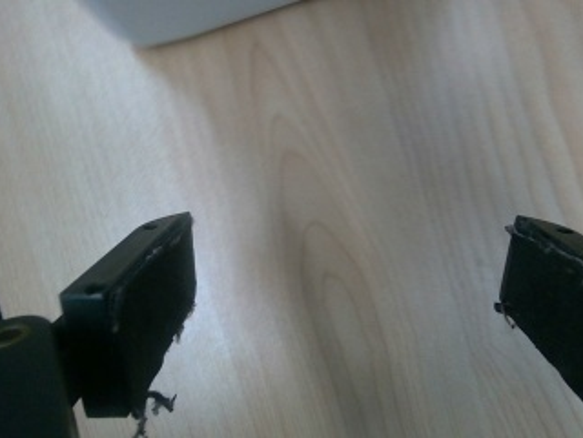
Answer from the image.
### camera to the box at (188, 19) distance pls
14.8 centimeters.

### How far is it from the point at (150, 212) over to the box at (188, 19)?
7.5 centimeters.

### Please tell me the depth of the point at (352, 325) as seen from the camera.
15.9 centimeters.

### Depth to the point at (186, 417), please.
15.8 centimeters.

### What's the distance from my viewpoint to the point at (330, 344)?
15.9 centimeters.

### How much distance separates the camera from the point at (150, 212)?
16.0 centimeters.

